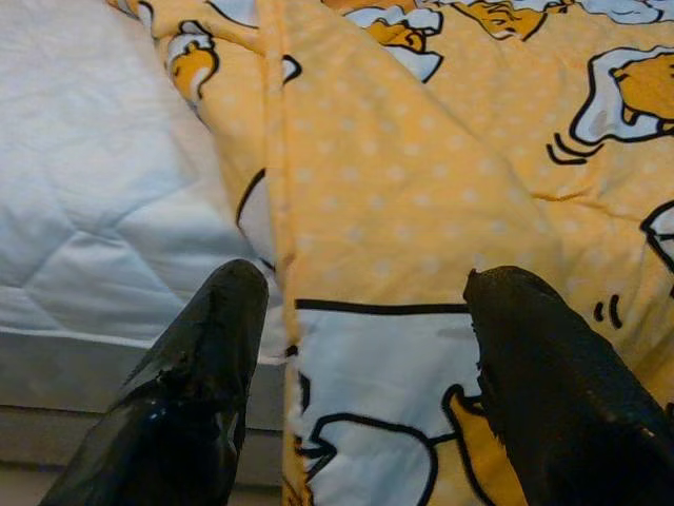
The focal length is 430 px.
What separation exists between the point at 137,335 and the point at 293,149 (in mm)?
228

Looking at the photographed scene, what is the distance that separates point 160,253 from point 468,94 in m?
0.31

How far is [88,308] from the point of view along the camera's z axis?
375mm

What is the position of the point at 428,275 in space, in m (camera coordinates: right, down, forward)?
(0.057, 0.018, 0.259)

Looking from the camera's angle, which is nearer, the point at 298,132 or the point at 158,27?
the point at 298,132

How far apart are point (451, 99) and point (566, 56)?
154 millimetres

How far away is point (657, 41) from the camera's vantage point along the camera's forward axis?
46.8 cm

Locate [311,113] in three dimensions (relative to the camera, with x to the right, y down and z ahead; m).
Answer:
(-0.017, -0.096, 0.308)

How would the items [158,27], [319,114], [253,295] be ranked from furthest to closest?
1. [158,27]
2. [319,114]
3. [253,295]

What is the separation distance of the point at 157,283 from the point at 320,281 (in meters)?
0.17

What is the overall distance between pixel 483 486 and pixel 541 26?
504mm

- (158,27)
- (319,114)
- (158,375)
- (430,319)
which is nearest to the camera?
(158,375)

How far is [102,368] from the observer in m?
0.44

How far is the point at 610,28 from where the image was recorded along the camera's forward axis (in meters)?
0.50

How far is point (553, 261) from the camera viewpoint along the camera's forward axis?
0.899 feet

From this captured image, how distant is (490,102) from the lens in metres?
0.39

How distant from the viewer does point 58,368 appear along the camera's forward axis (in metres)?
0.46

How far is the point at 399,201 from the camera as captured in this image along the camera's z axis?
0.28m

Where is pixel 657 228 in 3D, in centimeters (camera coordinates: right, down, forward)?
(22.6, -1.2, 29.6)

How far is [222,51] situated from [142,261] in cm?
20.1

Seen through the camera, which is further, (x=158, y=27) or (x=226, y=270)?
(x=158, y=27)

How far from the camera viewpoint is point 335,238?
0.27 meters
